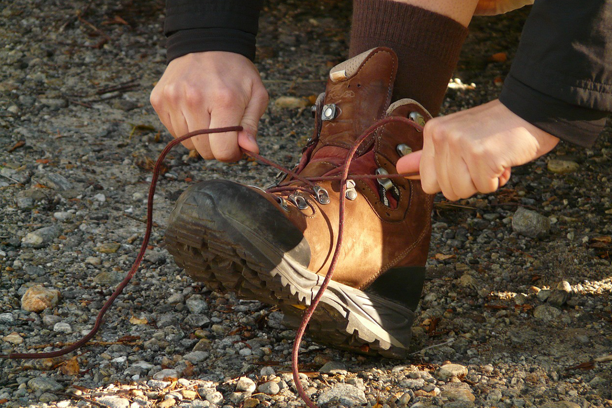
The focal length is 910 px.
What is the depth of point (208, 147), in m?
0.94
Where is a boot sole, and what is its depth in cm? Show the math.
Location: (281, 282)
Endpoints: (169, 221), (406, 348)
Apparent size = sqrt((406 - 169)^2 + (348 - 221)^2) = 269 px
Physical size: about 25.2 cm
Distance = focal length * physical size / apparent size = 910 * 25.2 / 269 = 85.2 cm
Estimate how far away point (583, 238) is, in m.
1.15
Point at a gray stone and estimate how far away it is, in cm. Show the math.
Location: (530, 223)
Endpoints: (512, 217), (550, 230)
Apparent size = sqrt((550 - 512)^2 + (230 - 217)^2) = 40 px
Physical size: about 5.1 cm
Distance = focal length * physical size / apparent size = 910 * 5.1 / 40 = 116.0 cm
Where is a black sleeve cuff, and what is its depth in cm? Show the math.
Location: (553, 113)
Endpoints: (502, 91), (598, 134)
Apparent size = sqrt((598 - 502)^2 + (134 - 91)^2) = 105 px
Physical size: about 8.9 cm
Distance = focal length * physical size / apparent size = 910 * 8.9 / 105 = 77.1 cm
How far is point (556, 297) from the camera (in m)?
1.01
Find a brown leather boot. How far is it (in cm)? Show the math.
Location: (308, 221)
Endpoints: (269, 302), (408, 99)
Apparent size = sqrt((408 - 269)^2 + (302 - 99)^2) = 246 px
Physical size: about 24.8 cm
Distance = focal length * physical size / apparent size = 910 * 24.8 / 246 = 91.7 cm
